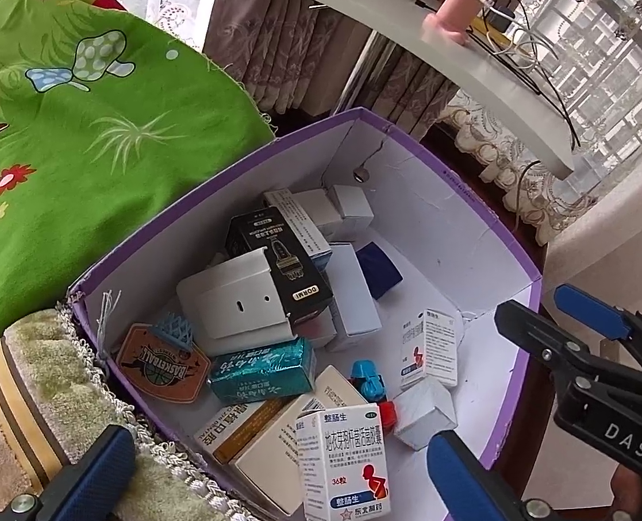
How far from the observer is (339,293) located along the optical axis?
0.285 meters

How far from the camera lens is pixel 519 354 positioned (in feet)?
0.810

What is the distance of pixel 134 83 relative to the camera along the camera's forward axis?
23.4cm

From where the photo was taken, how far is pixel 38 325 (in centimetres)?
12.1

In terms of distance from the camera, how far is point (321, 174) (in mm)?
377

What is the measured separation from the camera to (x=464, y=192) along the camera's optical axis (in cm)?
31.9

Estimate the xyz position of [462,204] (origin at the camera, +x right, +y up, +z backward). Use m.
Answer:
(0.138, 0.059, -0.326)

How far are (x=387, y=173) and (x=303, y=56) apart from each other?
2.817ft

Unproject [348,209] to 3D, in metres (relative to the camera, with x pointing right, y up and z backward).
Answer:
(0.026, 0.048, -0.334)

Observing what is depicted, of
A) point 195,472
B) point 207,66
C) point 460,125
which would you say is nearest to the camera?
point 195,472

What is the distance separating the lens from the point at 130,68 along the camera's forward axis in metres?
0.235

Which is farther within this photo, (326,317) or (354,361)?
(354,361)

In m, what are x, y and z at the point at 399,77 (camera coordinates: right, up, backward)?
(0.312, 0.709, -1.209)

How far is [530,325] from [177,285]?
0.741 feet

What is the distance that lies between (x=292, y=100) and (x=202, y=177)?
1060 millimetres

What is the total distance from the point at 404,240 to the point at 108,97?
319mm

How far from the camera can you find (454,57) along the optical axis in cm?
29.6

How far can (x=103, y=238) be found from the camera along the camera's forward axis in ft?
0.539

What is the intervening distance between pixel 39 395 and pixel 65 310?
2.50 inches

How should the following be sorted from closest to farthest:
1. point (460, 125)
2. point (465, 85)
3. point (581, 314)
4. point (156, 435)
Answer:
point (156, 435), point (581, 314), point (465, 85), point (460, 125)

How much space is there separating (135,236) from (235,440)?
14.2 centimetres

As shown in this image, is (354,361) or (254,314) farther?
(354,361)
